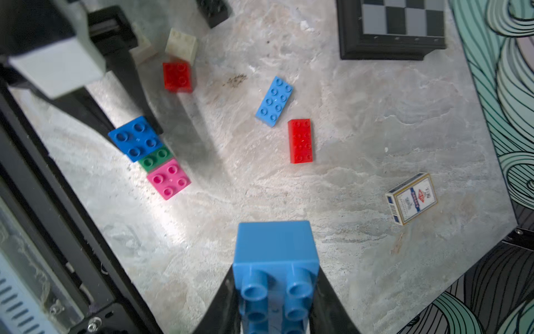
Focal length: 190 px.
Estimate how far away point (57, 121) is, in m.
0.237
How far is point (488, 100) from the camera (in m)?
0.405
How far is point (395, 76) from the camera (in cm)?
34.6
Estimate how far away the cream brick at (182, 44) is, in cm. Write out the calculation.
Real span ≈ 3.2 cm
Edges: (177, 58), (186, 34)
Span in the image = √((186 - 177)² + (58 - 34)²) = 26 px
Distance from the camera = focal length × real span / span in the image = 190 × 3.2 / 26 = 23.4 cm
